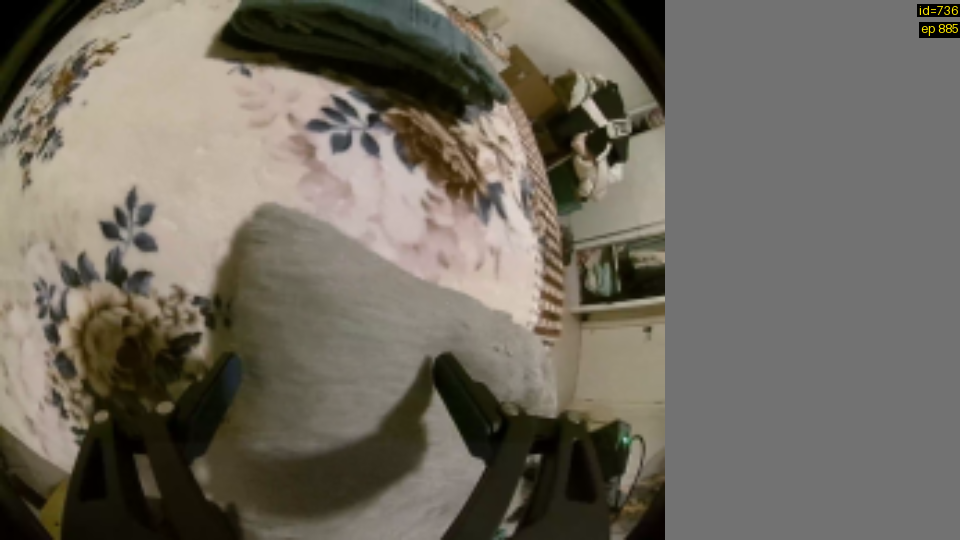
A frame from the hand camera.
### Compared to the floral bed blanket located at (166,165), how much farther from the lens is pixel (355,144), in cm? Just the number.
5

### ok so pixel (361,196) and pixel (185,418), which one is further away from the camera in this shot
pixel (361,196)

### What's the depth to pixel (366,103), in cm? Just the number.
19

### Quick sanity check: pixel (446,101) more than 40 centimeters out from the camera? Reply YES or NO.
NO

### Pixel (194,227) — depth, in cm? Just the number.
14

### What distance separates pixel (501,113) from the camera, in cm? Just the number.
30

